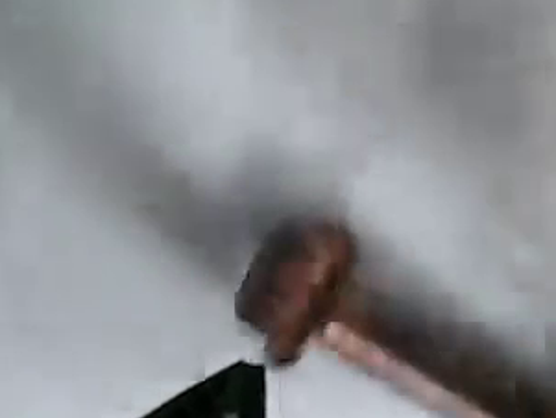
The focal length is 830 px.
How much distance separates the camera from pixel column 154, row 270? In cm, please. 13.3
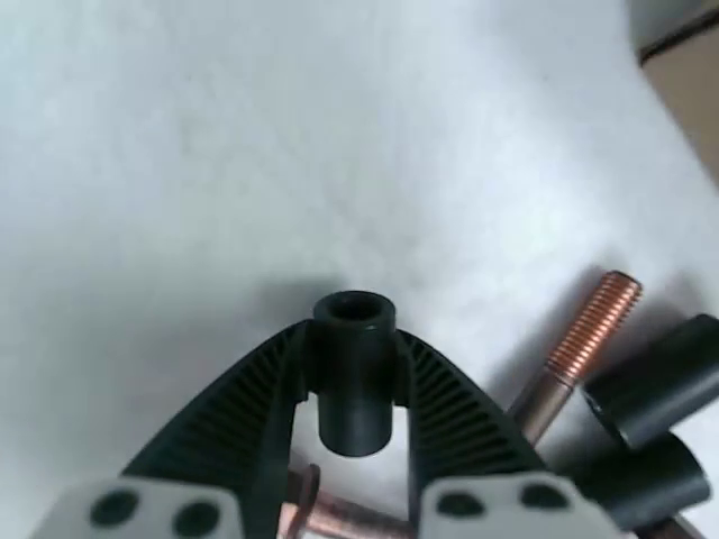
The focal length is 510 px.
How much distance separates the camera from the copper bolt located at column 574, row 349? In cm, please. 12.2
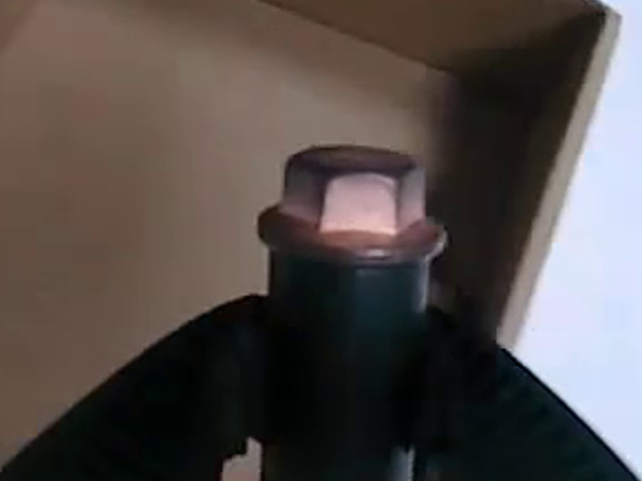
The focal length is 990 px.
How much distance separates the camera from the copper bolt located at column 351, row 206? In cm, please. 12.3
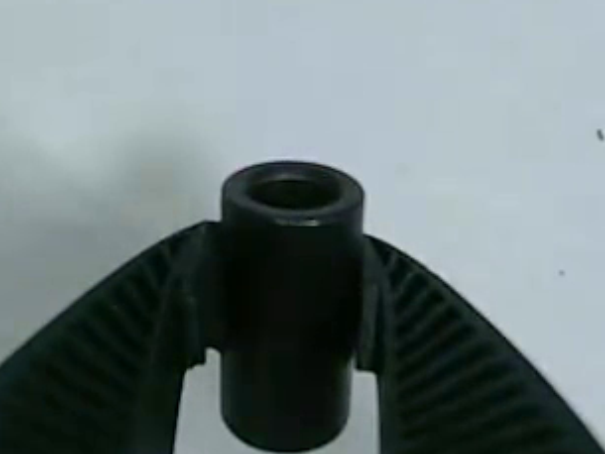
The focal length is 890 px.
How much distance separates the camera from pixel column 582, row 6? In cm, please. 15.8
